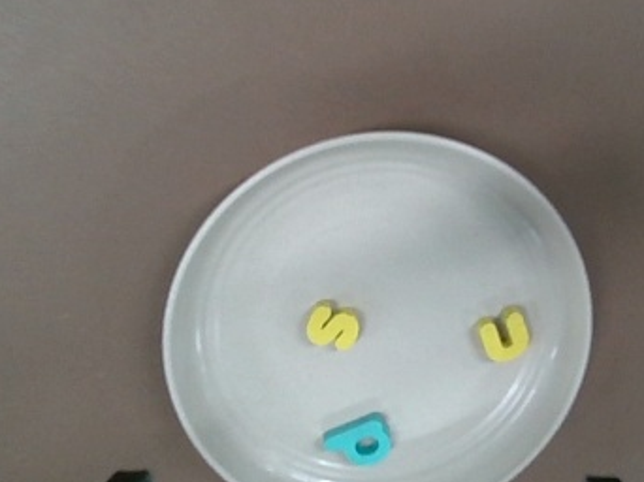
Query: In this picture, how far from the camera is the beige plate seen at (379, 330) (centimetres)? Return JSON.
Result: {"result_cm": 35.7}
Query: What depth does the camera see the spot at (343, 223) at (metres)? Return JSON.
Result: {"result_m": 0.340}
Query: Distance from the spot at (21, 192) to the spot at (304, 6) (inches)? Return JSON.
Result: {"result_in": 5.8}
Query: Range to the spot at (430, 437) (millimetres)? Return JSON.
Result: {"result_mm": 374}
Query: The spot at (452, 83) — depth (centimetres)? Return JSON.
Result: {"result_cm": 33.0}
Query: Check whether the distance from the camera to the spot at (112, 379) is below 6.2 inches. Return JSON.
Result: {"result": false}
